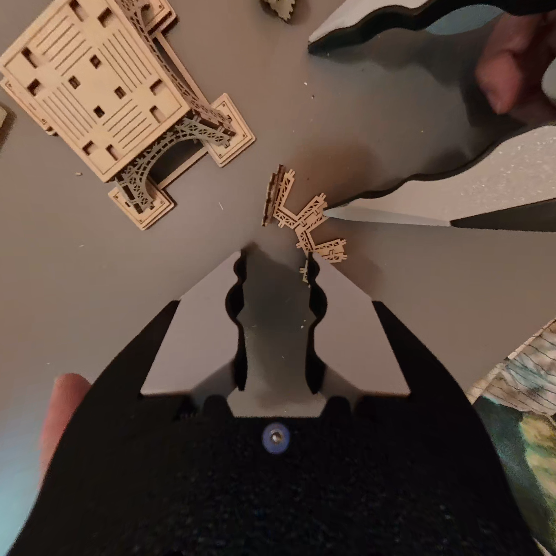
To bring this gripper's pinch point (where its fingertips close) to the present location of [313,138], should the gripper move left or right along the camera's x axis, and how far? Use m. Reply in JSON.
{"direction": "right", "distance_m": 0.020}

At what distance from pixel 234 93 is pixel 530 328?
0.294 meters

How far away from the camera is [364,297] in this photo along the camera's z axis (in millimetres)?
97

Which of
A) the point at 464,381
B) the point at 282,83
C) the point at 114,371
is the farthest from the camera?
the point at 464,381

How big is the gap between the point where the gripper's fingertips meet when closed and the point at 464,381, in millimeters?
219

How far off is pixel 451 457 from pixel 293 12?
0.589ft

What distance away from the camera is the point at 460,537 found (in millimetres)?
38

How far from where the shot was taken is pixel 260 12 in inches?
4.34

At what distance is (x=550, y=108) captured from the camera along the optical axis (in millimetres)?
109

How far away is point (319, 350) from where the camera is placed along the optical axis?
0.074 m

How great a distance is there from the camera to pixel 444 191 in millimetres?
97

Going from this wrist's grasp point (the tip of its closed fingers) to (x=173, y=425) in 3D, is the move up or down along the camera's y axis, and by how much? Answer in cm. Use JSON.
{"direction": "down", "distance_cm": 4.8}

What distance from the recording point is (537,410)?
22.3 centimetres

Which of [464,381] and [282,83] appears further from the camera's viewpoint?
[464,381]

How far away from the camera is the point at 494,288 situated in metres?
0.185

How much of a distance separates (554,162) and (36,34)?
179 mm

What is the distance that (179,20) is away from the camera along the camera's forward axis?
108 mm

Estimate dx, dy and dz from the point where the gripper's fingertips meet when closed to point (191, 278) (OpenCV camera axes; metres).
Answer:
(-0.057, 0.015, 0.001)

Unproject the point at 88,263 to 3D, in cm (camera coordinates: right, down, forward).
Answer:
(-11.6, -0.9, 14.3)

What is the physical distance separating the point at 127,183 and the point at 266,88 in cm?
8.5

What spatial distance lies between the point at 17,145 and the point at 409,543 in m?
0.204

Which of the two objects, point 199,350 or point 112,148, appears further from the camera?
point 112,148

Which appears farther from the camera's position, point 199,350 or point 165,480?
point 199,350

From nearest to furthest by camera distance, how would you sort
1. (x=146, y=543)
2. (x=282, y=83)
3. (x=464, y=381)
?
(x=146, y=543), (x=282, y=83), (x=464, y=381)

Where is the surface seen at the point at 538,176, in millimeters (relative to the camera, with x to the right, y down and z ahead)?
(90, -35, 80)

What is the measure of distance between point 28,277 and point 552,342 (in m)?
0.423

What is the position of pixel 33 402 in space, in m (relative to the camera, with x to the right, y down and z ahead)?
(-0.183, 0.093, 0.174)
